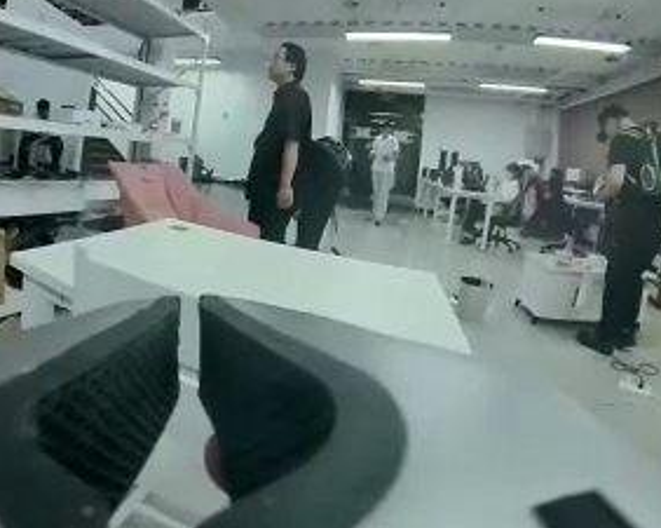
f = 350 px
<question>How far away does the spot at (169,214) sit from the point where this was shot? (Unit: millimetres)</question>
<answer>Around 1843 millimetres.</answer>
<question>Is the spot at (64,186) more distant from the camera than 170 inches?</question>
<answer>No</answer>
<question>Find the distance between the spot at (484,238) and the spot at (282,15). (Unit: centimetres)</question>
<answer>My estimate is 414.3 centimetres.</answer>
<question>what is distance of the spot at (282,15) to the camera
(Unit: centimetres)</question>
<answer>407.9 centimetres, roughly.</answer>
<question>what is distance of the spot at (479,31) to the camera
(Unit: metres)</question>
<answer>Roughly 4.225 metres.</answer>
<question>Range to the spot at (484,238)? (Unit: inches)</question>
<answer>Approximately 204.7 inches.</answer>
